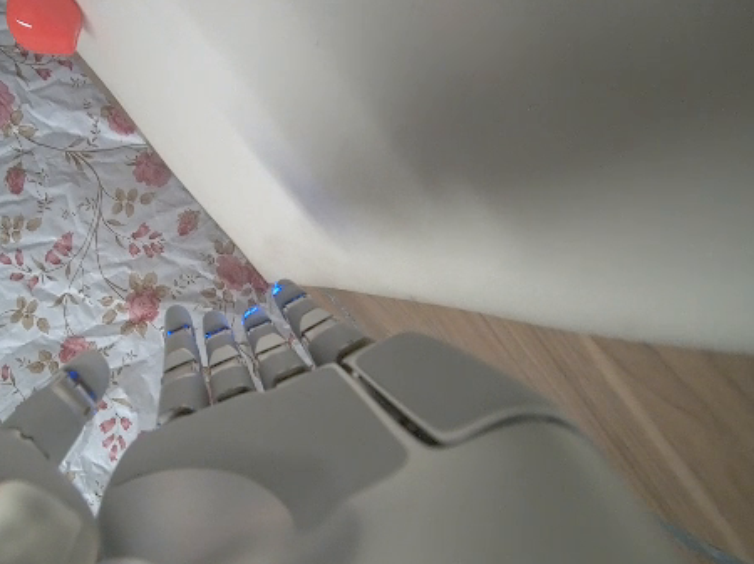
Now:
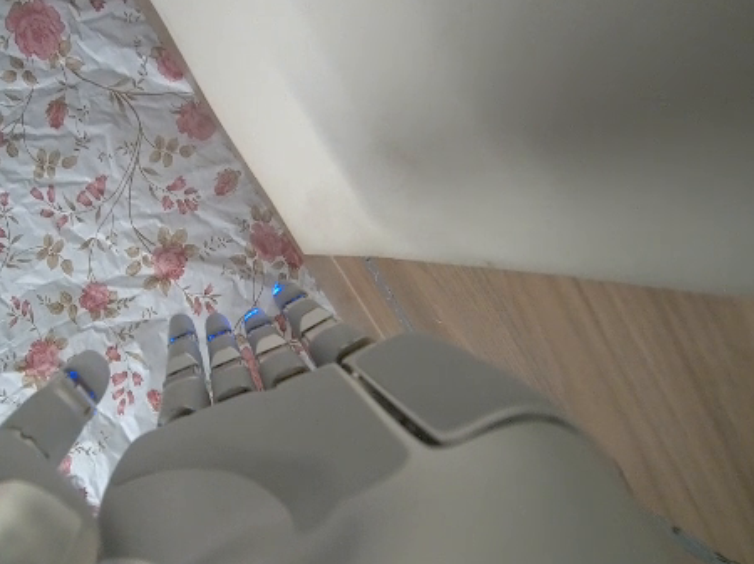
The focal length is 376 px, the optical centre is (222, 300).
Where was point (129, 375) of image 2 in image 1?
[118, 421]
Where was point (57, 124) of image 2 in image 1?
[18, 190]
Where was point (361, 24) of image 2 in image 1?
[284, 125]
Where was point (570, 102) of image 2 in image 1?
[435, 196]
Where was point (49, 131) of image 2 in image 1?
[10, 197]
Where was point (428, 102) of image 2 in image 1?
[344, 183]
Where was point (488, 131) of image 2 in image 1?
[389, 207]
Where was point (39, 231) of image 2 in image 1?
[11, 295]
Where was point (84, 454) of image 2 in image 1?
hidden
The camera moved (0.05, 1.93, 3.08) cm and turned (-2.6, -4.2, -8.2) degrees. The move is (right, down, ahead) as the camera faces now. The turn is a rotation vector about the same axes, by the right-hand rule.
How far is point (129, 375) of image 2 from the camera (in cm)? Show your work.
In image 1: (118, 421)
Lens distortion: small, but non-square pixels can throw off triangulation
Depth by eye ≈ 57.2 cm
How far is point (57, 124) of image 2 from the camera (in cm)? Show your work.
In image 1: (18, 190)
Lens distortion: small, but non-square pixels can throw off triangulation
Depth by eye ≈ 57.3 cm
